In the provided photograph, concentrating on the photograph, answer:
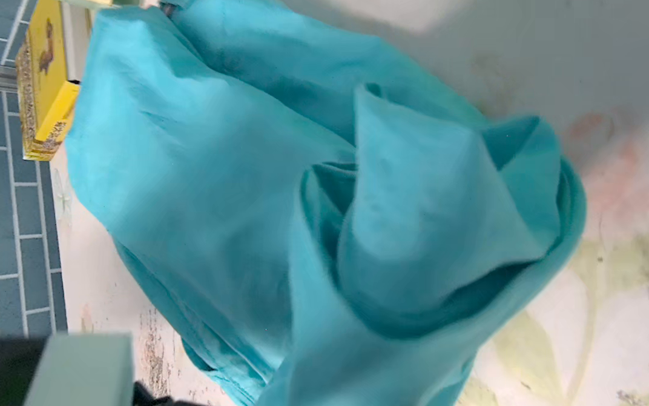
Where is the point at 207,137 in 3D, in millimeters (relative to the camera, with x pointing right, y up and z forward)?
(-72, 38, 251)

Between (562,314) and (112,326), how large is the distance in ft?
1.808

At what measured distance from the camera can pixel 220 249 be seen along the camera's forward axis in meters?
0.264

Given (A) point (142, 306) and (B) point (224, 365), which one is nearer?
(B) point (224, 365)

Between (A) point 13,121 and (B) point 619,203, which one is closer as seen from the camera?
(B) point 619,203

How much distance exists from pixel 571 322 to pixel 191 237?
22.0 cm

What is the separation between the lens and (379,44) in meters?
0.219

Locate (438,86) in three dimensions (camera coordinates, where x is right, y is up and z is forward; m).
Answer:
(0.057, 0.054, 0.203)

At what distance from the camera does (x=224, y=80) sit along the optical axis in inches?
9.47

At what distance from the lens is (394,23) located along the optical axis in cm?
22.8

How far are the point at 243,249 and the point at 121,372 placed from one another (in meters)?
0.144

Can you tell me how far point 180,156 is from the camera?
264mm

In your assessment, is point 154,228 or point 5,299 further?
point 5,299

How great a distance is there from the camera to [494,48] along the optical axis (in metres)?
0.192

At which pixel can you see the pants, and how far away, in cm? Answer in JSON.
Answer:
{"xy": [212, 170], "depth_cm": 25.4}

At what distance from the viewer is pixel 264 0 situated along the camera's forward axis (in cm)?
26.1

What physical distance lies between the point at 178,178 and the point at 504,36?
0.205 meters

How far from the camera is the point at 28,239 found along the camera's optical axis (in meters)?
0.737
